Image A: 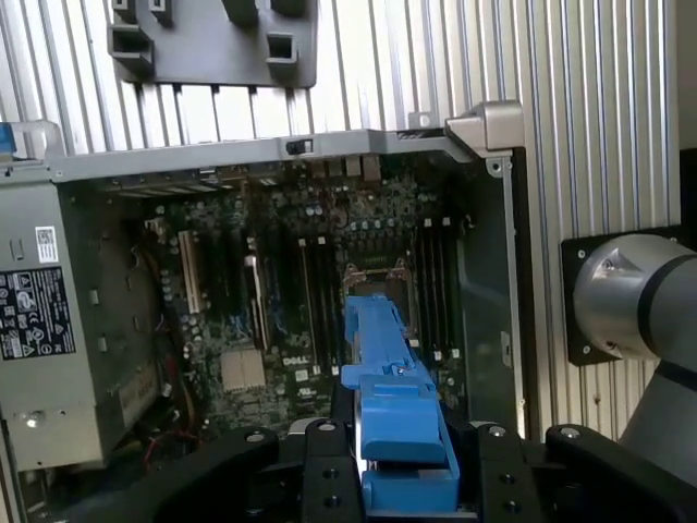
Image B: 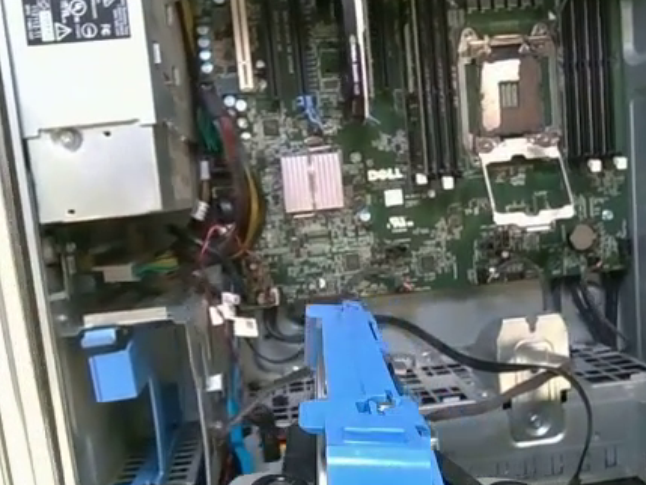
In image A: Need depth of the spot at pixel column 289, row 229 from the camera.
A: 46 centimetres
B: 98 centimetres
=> A: 46 centimetres
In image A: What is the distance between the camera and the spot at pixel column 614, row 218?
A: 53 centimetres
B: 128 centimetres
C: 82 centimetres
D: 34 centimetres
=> A: 53 centimetres
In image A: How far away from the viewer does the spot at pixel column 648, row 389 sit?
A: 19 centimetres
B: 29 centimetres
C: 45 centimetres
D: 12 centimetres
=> C: 45 centimetres
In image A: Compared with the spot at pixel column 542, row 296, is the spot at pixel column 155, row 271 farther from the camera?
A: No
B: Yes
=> A: No
